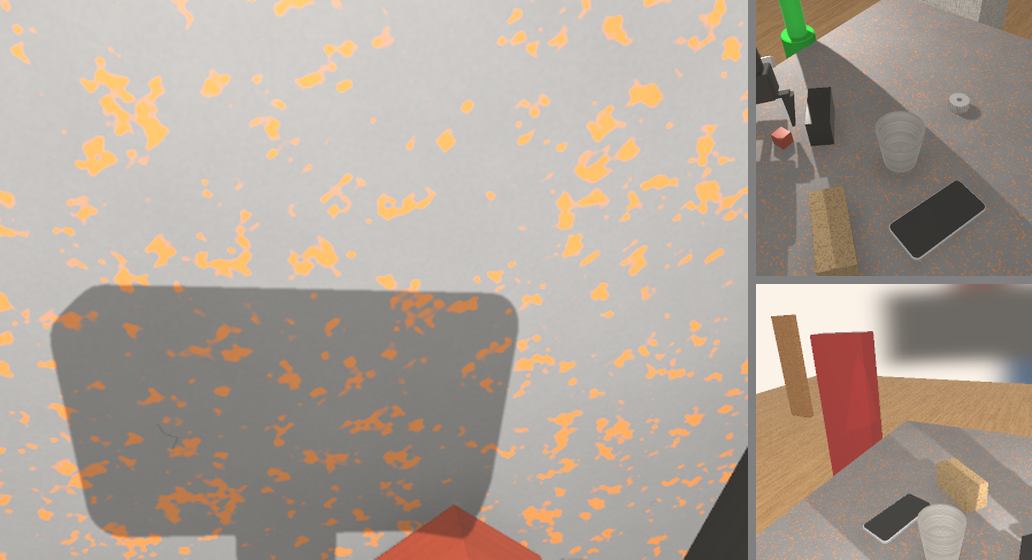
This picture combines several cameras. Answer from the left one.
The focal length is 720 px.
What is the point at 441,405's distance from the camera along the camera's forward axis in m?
0.121

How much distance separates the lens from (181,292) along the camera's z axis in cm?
10.1

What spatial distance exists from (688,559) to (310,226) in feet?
0.388

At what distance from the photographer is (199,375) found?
110 millimetres

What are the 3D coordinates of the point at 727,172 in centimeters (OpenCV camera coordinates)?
(5.0, -1.5, 10.1)

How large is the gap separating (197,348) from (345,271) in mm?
26

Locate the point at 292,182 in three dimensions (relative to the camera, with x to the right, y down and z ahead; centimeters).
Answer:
(-1.1, -1.3, 9.4)

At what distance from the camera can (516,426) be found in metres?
0.126

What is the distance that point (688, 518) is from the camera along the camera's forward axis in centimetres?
14.8

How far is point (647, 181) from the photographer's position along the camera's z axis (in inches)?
3.96

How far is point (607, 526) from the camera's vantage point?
146 millimetres

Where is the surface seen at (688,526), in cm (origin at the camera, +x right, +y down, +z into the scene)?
(6.6, 5.2, 15.0)

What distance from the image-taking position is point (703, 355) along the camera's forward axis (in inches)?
4.78

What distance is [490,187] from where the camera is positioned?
9.8cm
